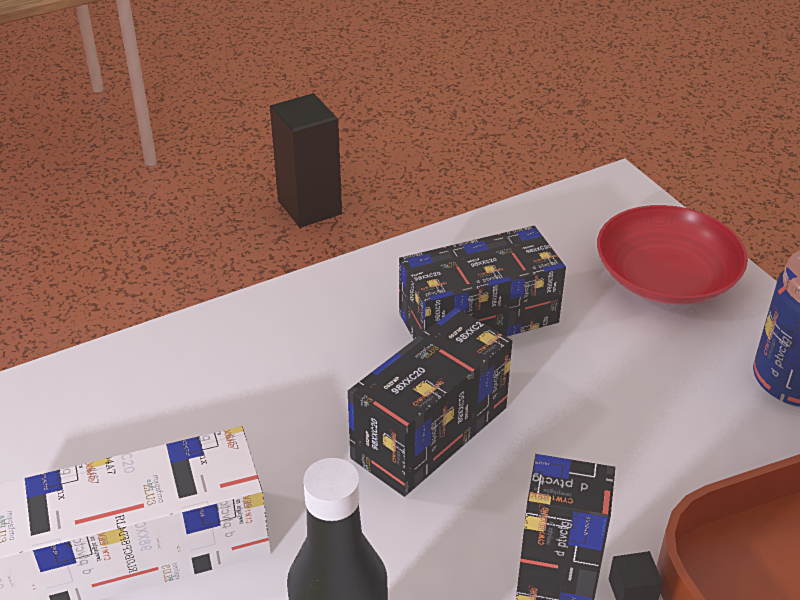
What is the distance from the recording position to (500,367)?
923 millimetres

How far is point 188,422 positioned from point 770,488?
0.473m

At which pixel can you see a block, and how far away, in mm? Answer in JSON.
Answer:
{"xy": [635, 577], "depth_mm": 809}

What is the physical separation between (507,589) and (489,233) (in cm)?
42.4

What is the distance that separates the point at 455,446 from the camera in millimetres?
927

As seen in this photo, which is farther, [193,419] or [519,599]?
[193,419]

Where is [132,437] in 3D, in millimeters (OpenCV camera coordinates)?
(-222, 114, 946)

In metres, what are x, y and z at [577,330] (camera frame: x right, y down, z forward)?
(0.163, 0.028, 1.044)

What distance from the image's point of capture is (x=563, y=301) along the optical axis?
3.524ft

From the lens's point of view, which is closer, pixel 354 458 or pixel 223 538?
pixel 223 538

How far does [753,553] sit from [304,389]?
390 mm

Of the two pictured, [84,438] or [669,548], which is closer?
[669,548]

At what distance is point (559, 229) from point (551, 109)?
175.7 centimetres

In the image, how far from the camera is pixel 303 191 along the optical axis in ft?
7.961

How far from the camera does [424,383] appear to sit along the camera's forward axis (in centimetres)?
88.0

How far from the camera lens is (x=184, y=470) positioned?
82.2 centimetres

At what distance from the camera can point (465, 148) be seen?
2722 mm

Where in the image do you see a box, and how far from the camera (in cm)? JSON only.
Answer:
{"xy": [484, 283], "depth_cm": 98.8}

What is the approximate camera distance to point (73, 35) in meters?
3.138
